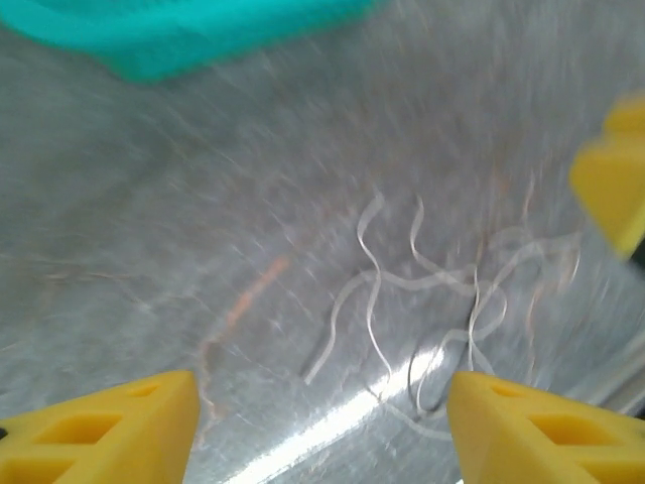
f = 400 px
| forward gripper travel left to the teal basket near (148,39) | 10.3 cm |
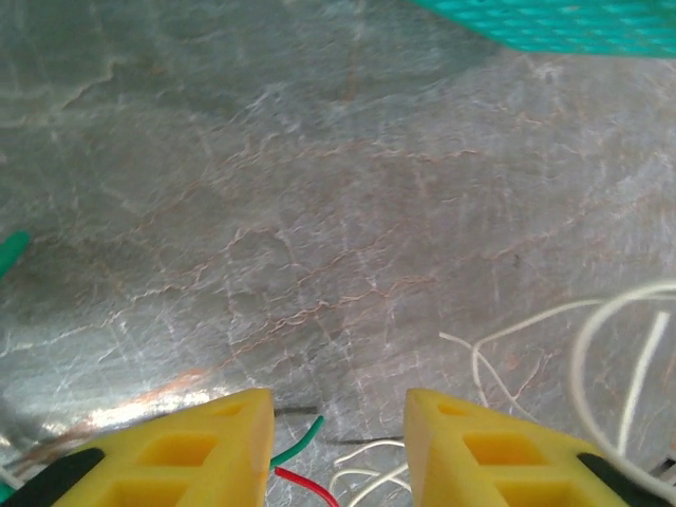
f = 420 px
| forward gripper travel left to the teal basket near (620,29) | 7.6 cm |
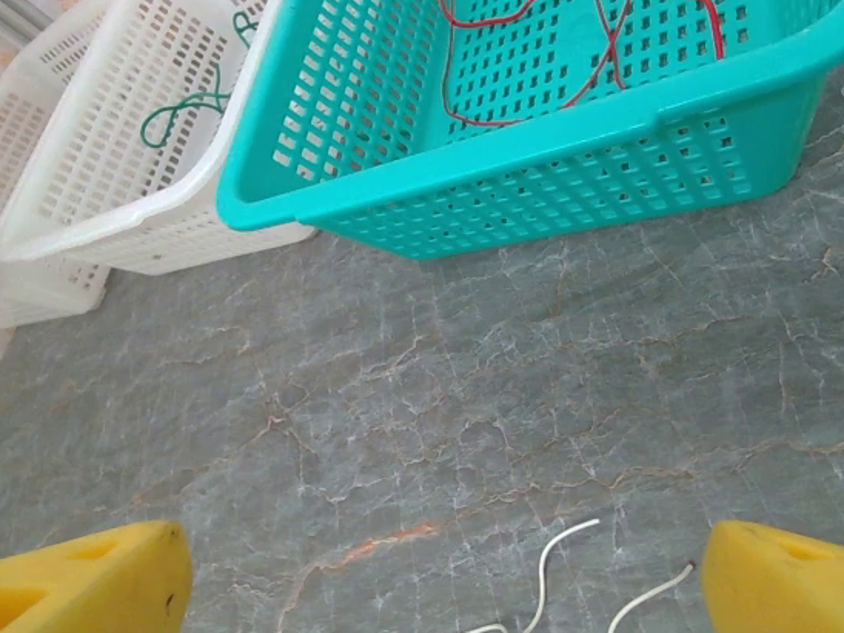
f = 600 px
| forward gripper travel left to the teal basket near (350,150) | 26.8 cm |
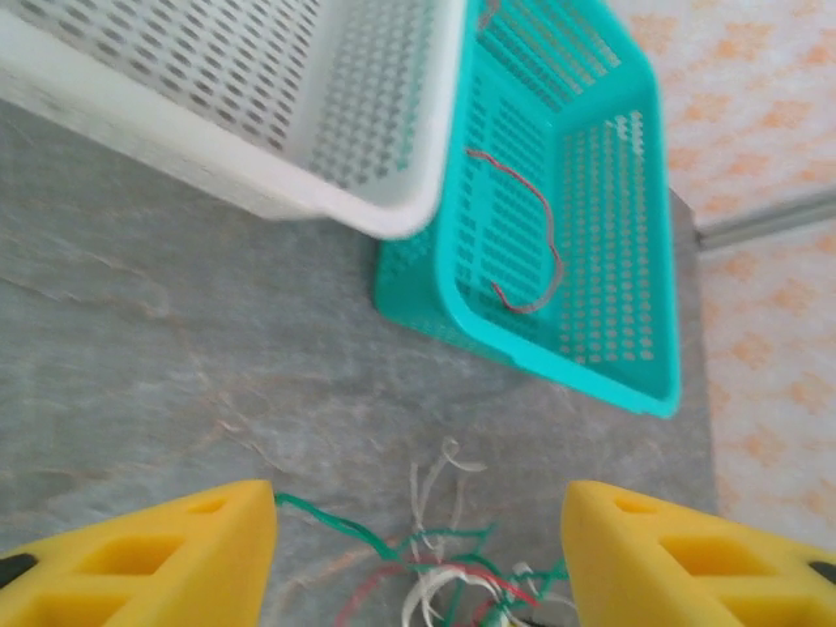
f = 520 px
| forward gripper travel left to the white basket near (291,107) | 28.1 cm |
